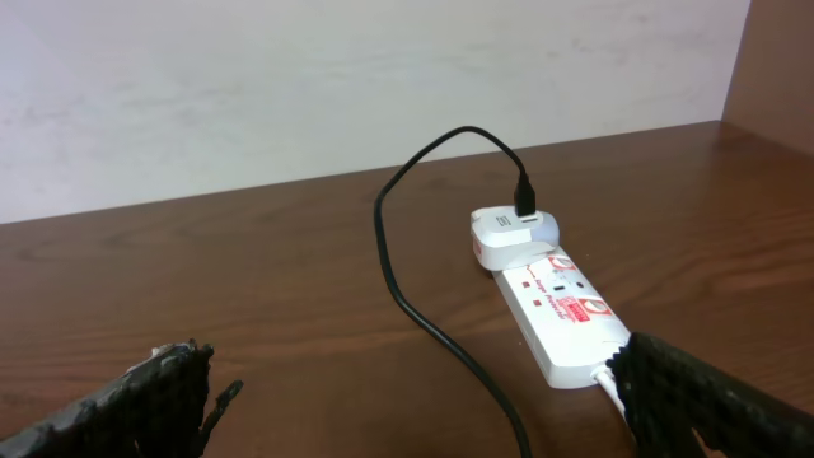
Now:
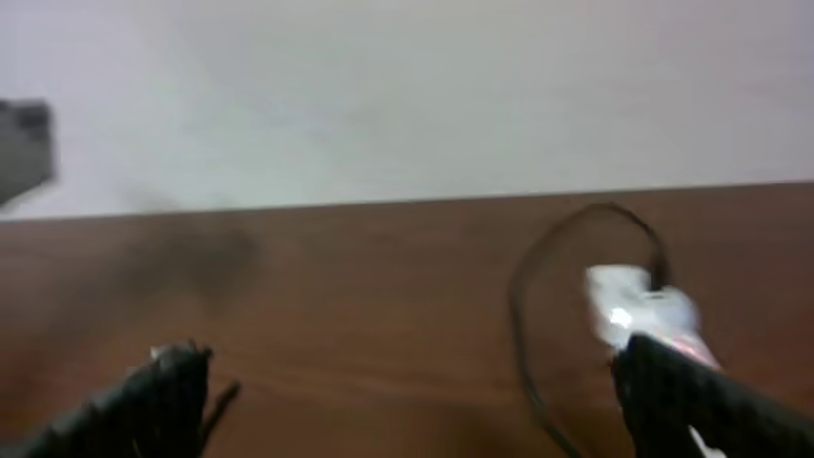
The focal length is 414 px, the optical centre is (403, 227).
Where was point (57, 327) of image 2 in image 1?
out of view
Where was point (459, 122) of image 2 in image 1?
[331, 97]
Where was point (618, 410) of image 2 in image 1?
on the gripper
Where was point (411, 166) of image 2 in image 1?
[287, 146]
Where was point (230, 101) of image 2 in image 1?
[66, 84]
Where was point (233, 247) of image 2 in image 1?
[84, 250]
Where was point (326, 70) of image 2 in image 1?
[179, 46]
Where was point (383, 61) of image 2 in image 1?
[242, 35]
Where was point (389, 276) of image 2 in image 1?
[267, 252]
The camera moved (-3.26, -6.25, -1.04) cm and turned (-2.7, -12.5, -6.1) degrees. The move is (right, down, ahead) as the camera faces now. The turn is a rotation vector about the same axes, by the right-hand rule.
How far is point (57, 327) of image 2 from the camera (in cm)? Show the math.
Same point in image 1: out of view, so can't triangulate
Estimated depth: about 49.6 cm
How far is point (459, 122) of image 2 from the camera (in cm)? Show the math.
Same point in image 1: (331, 97)
Lens distortion: small
Corrected for the turn = (331, 97) rotated by (2.7, 12.5, 6.1) degrees = (437, 74)
Shift in y = 74 - 122 = -48 px
Pixels from centre = 74 - 227 = -153 px
Depth = (focal length * move down - pixels from centre * move ahead) / shift = (414 * (-6.25) - (-153) * (-1.04)) / (-48) = (-2587.5 - 159.12) / (-48) = -2746.62 / (-48) = 57.2 cm
